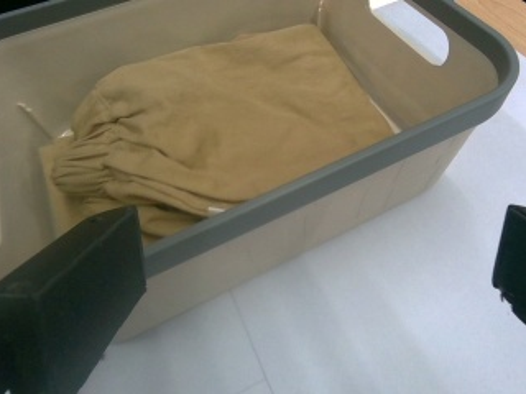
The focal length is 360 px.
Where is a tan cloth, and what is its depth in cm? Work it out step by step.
Pixel: (214, 120)
Endpoints: (58, 188), (344, 65)
Apparent size = sqrt((344 - 58)**2 + (188 - 65)**2) = 311 px
Physical size ~ 20.9 cm
Depth = focal length * physical size / apparent size = 360 * 20.9 / 311 = 24.2 cm
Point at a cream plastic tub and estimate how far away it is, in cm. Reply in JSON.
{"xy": [23, 63], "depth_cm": 22.5}
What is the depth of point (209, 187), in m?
0.201
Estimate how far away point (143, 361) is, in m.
0.187
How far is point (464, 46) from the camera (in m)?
0.195
